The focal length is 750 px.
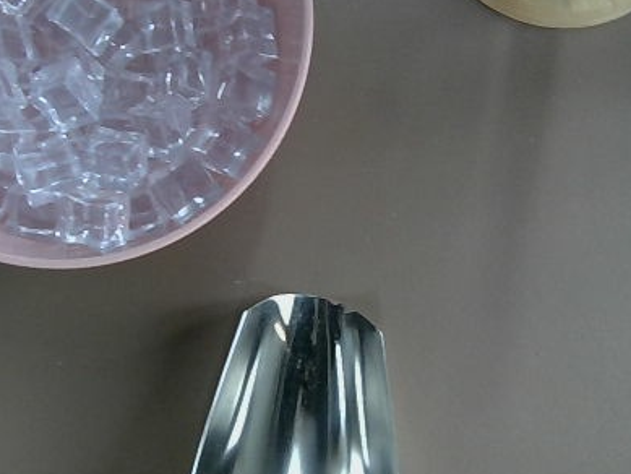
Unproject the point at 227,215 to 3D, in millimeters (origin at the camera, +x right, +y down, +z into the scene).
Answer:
(-45, -11, 387)

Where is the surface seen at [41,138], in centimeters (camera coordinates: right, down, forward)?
(-11.9, -4.3, 32.1)

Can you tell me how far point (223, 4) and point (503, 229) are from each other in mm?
182

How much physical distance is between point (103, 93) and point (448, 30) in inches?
7.26

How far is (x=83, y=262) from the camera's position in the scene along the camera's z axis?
288mm

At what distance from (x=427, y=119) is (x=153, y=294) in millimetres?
170

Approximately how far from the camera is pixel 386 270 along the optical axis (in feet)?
1.285

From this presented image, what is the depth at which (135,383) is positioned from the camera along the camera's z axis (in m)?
0.379

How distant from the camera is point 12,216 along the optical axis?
31.7 centimetres

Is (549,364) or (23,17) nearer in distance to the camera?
(23,17)

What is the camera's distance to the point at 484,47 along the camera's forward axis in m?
0.403

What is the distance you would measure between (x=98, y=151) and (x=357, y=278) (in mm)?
146

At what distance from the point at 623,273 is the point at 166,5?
0.269 m

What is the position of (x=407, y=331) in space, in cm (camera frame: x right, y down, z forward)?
(4.8, 4.9, 39.1)

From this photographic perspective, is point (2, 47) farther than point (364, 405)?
No

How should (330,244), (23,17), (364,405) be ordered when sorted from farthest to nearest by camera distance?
(330,244)
(364,405)
(23,17)

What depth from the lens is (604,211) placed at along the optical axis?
1.319 ft

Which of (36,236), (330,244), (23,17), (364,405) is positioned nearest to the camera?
(36,236)

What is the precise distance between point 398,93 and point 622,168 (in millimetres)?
125

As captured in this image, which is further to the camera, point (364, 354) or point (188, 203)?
point (364, 354)

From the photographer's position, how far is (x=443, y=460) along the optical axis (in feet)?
1.274

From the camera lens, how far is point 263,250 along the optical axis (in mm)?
388

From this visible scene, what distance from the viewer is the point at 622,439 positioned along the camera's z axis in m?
0.396
